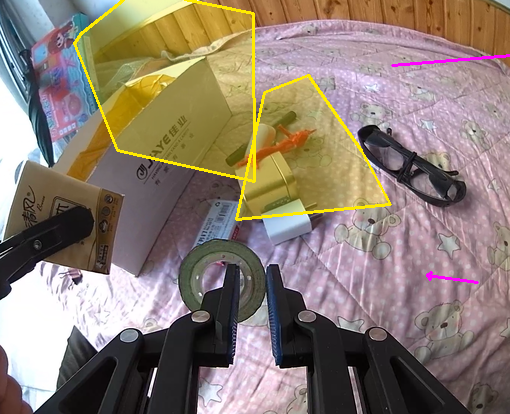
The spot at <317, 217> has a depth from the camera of 0.234 m.
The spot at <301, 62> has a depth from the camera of 0.448 m.
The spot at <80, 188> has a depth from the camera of 0.110 m.
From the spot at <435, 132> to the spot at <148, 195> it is 0.396 m.
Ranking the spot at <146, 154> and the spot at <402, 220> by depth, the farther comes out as the spot at <146, 154>.
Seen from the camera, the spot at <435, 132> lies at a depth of 0.247 m.
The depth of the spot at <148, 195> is 0.259 m.
